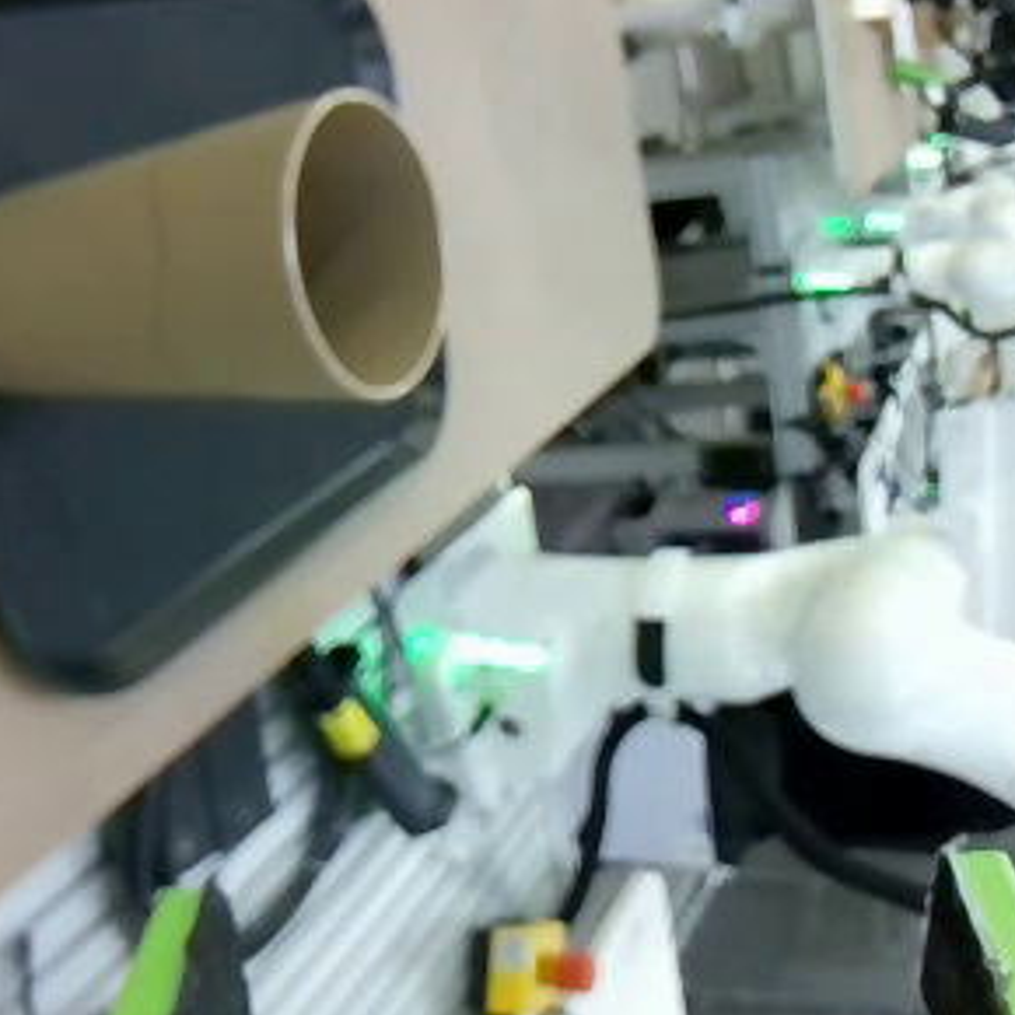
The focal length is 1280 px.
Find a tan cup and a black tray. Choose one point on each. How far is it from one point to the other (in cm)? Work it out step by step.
Tan cup: at (250, 257), depth: about 31.5 cm
Black tray: at (124, 519), depth: about 48.0 cm
Offset in the image plane: about 10.8 cm
Depth offset = 48.0 - 31.5 = 16.5 cm
Straight-line distance = sqrt(offset in the image plane^2 + depth offset^2) = sqrt(10.8^2 + 16.5^2) = 19.7 cm
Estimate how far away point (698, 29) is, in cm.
213.2
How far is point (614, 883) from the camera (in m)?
1.26
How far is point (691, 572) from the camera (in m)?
0.94
